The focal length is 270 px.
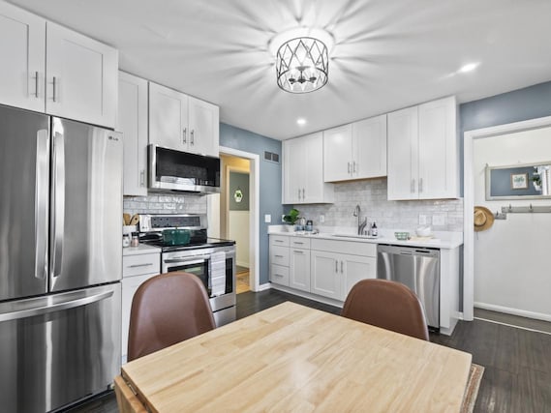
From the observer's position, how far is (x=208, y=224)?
3.50 meters

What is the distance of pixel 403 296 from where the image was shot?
1.31 m

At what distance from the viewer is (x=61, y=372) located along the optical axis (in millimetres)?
1655

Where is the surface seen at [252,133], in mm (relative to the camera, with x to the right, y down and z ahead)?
(-371, -1154, 4226)

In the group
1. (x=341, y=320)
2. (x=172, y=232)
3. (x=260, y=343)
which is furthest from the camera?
(x=172, y=232)

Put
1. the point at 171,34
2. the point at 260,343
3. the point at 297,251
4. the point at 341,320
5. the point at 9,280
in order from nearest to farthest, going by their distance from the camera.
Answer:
the point at 260,343, the point at 341,320, the point at 9,280, the point at 171,34, the point at 297,251

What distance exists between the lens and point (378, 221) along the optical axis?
3.77 m

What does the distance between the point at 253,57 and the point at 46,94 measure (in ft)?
4.83

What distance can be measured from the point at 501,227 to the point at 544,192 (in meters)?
0.59

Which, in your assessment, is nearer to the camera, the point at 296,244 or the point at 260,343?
the point at 260,343

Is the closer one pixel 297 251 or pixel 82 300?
pixel 82 300

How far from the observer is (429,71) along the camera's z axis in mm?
2392

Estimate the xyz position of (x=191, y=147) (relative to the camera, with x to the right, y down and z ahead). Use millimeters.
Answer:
(-930, -652, 2940)

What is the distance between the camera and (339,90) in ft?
9.11

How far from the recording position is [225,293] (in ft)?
9.48

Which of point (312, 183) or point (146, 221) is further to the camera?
point (312, 183)

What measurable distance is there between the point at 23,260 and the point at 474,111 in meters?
4.23

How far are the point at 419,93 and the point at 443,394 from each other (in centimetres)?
294

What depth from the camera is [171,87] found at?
2779mm

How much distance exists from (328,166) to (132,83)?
106 inches

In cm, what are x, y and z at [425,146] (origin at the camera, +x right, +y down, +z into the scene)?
(175, -70, 308)

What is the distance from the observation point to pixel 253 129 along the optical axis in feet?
13.4

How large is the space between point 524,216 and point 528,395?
2274 mm
